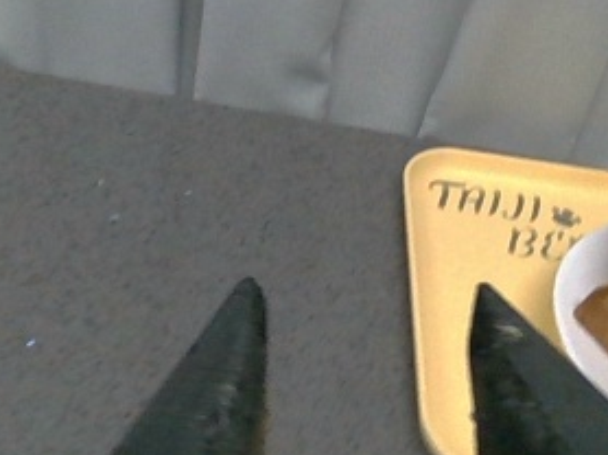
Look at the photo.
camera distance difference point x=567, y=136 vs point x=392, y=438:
6.3 inches.
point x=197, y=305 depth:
16.0 inches.
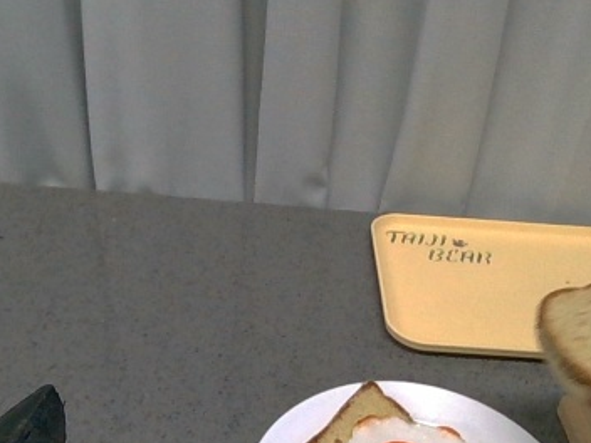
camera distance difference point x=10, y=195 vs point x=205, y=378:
10.0 inches.
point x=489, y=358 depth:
21.5 inches.
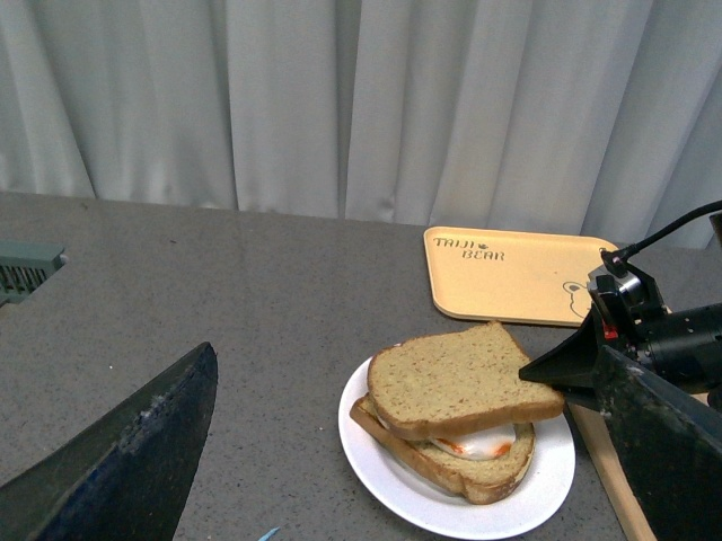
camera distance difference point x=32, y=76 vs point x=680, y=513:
23.1 inches.
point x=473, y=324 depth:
21.5 inches.
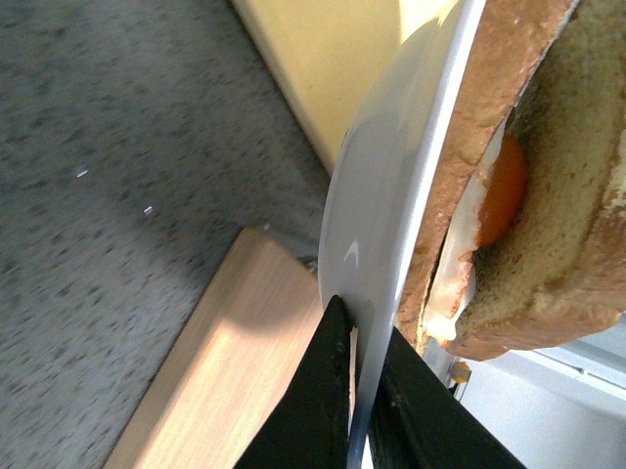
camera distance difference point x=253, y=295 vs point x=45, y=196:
2.4 inches.
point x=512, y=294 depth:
5.1 inches.
